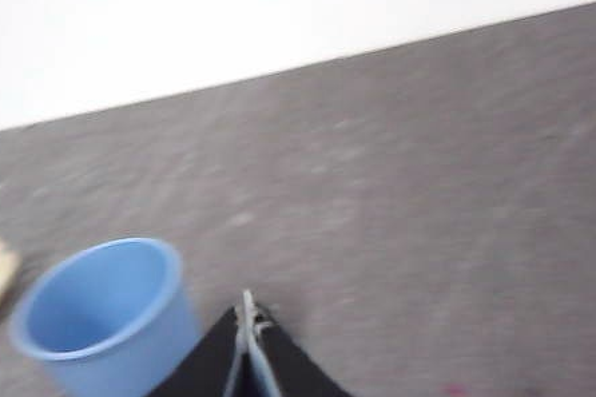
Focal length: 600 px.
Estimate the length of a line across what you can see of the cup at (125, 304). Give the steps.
Actual span: about 7.7 cm
Opposite edges: (54, 376), (177, 253)
Apparent span = sqrt((177 - 54)^2 + (376 - 253)^2) = 174 px
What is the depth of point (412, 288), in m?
0.379
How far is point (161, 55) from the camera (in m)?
0.776
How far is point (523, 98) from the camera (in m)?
0.530
